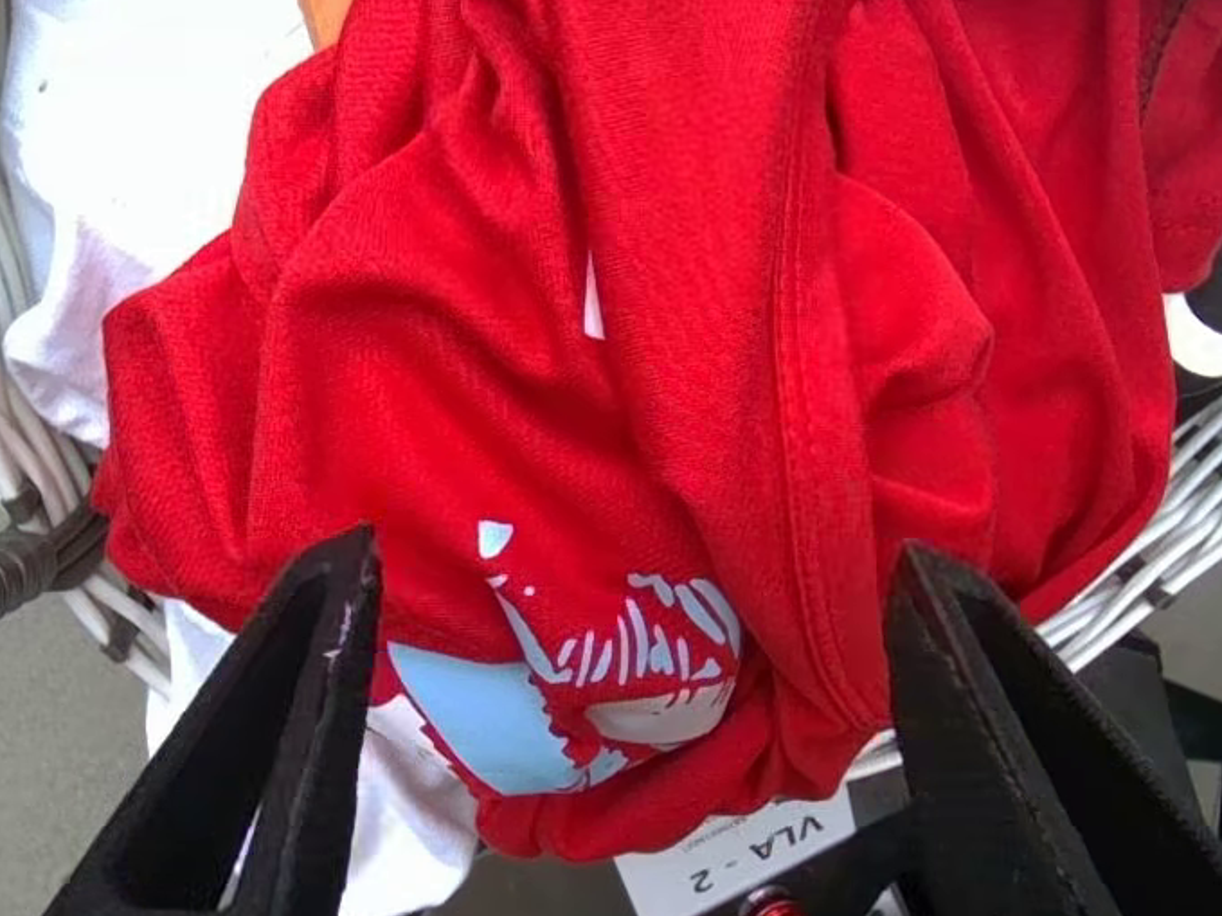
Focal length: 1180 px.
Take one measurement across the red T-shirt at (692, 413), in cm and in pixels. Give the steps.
Physical size ≈ 19.8 cm
Endpoints: (110, 413), (1174, 413)
Apparent size = 1174 - 110 = 1064 px
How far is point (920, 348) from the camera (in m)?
0.184
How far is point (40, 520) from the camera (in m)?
0.247
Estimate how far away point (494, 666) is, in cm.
20.9
